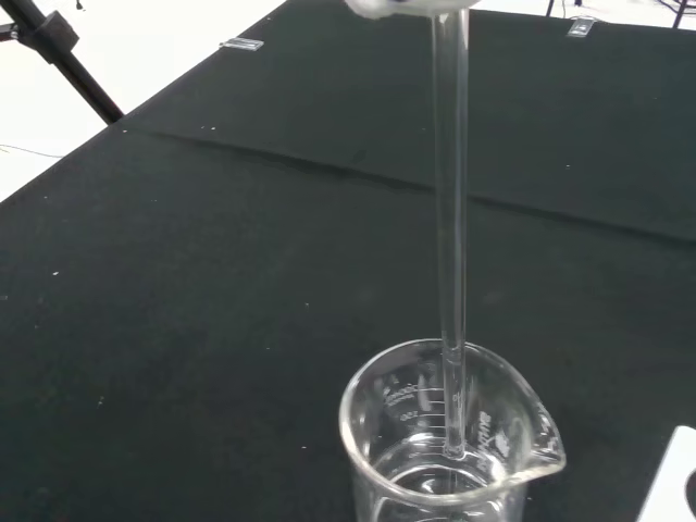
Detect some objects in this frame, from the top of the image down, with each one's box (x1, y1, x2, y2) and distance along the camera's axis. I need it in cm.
1. black tripod: [0, 0, 123, 124], 57.1 cm
2. clear glass beaker: [339, 339, 566, 522], 26.5 cm

